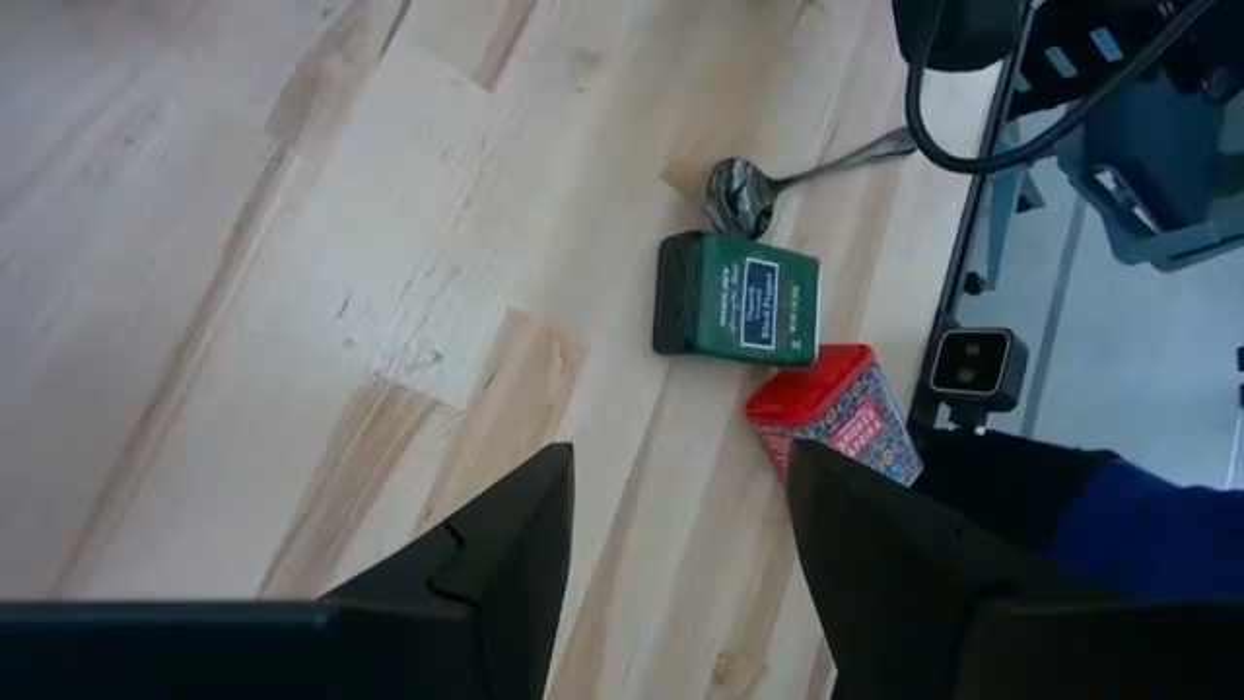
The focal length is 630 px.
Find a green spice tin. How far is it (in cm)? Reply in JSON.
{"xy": [735, 284], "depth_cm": 30.0}
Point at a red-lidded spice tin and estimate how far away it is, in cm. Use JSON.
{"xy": [827, 401], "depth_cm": 30.8}
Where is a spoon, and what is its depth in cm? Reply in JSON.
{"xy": [745, 191], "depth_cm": 32.0}
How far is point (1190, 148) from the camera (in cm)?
139.8
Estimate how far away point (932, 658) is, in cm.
6.6
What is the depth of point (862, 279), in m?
0.39
